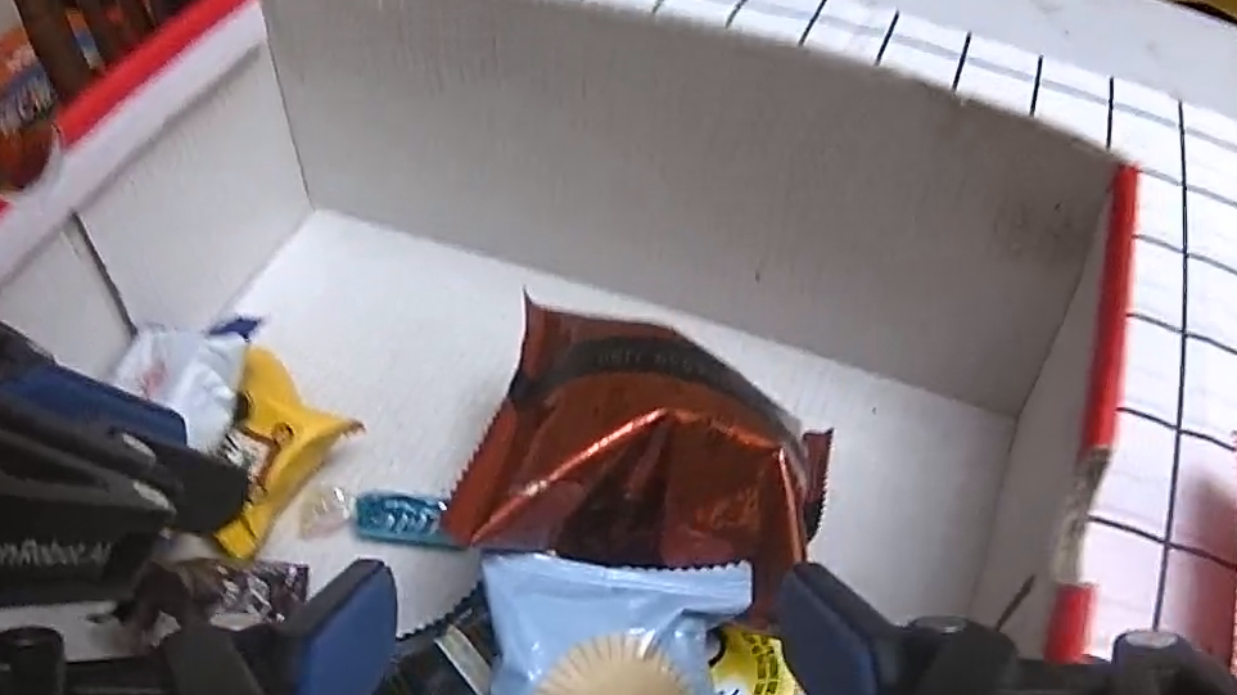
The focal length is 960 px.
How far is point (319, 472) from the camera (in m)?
0.288
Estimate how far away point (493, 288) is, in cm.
33.3
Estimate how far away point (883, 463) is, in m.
0.280
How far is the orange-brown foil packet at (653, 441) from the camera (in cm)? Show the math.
True size ~ 5.6 cm
Edges: (618, 564), (683, 337)
Size in pixels = sqrt((683 - 618)**2 + (564 - 337)**2) = 236 px
Depth = focal length * true size / size in pixels = 960 * 5.6 / 236 = 22.8 cm
